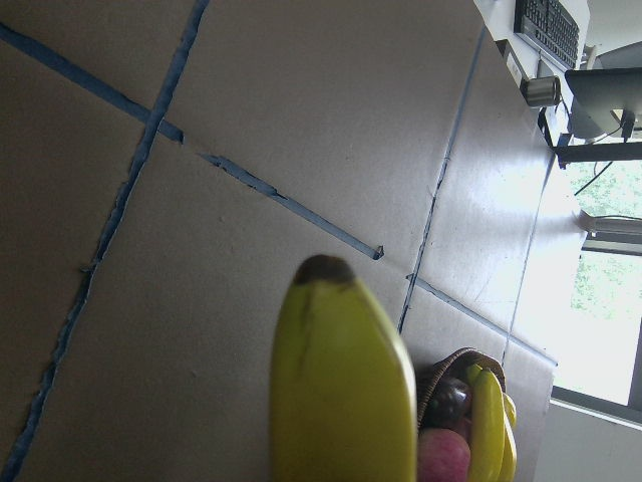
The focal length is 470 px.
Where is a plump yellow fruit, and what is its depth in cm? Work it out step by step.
Pixel: (487, 431)
Opposite edges: (471, 425), (503, 427)
Apparent size = sqrt((503 - 471)^2 + (427 - 425)^2) = 32 px
Real size: about 4.4 cm
Distance = focal length * real size / apparent size = 470 * 4.4 / 32 = 64.6 cm
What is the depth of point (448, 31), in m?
0.612
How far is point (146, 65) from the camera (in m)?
0.317
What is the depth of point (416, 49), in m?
0.560
